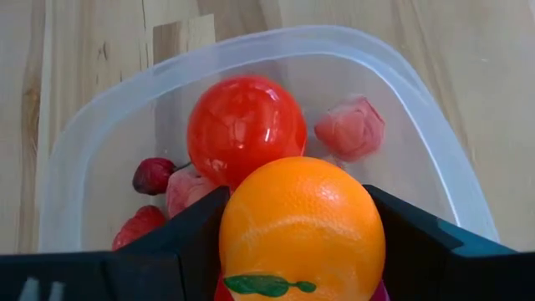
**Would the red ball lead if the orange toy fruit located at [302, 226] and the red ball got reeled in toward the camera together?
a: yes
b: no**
b

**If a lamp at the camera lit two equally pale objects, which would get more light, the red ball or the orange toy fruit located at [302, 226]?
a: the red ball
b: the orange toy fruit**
b

